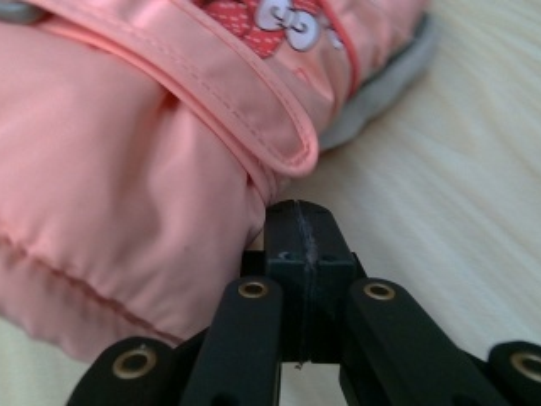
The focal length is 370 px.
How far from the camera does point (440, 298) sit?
5.22 inches

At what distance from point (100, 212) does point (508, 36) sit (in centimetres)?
19.2

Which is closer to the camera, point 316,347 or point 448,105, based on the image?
point 316,347

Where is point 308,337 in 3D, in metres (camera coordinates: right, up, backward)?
(0.008, -0.029, -0.078)

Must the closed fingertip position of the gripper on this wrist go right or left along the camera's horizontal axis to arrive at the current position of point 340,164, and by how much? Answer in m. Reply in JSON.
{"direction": "right", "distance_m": 0.025}

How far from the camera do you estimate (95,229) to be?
0.254ft

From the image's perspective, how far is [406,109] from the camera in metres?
0.17

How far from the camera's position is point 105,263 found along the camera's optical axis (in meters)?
0.08

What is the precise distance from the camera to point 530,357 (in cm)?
5.7

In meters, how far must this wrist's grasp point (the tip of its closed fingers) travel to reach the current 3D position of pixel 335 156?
0.06

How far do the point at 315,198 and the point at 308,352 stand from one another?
8.3 centimetres

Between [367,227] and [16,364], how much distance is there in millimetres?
151

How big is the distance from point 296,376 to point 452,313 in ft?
0.20

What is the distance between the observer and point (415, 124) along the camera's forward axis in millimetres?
162

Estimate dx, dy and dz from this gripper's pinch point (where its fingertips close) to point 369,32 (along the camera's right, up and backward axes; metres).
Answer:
(0.033, 0.073, -0.031)

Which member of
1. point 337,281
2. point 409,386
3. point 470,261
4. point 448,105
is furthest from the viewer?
point 448,105

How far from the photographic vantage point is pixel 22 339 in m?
0.15

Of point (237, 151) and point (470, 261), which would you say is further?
point (470, 261)

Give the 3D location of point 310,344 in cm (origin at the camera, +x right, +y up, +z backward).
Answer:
(0.8, -3.0, -7.9)

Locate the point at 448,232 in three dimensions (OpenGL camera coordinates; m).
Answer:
(0.068, -0.011, -0.141)

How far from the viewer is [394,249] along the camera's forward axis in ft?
0.46

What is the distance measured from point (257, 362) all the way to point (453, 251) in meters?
0.11

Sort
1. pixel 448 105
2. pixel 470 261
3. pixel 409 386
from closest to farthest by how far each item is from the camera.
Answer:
1. pixel 409 386
2. pixel 470 261
3. pixel 448 105

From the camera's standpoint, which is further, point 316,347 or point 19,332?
point 19,332

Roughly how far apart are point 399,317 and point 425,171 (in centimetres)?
10.4

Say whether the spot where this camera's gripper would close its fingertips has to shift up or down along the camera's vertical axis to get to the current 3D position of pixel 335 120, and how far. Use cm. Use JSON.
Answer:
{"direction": "up", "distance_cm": 4.1}

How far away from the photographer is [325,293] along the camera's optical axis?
3.02 inches
